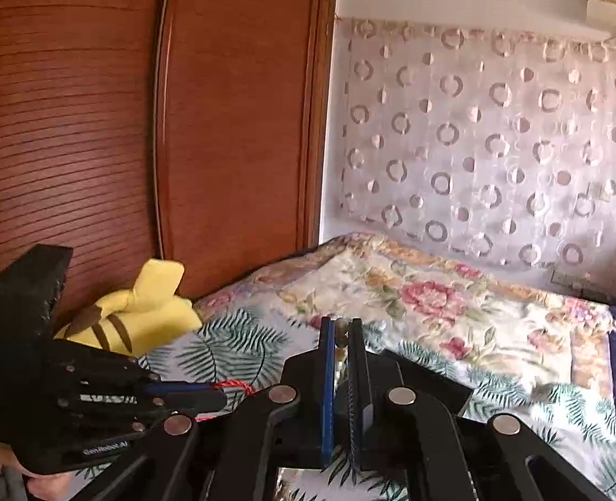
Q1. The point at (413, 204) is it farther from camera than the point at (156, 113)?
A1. yes

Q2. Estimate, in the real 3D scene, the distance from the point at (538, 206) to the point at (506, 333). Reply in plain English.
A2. My estimate is 114.3 centimeters.

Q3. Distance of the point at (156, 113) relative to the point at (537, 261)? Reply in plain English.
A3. Estimated: 211.6 centimeters.

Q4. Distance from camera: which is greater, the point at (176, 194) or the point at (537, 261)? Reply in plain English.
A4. That's the point at (537, 261).

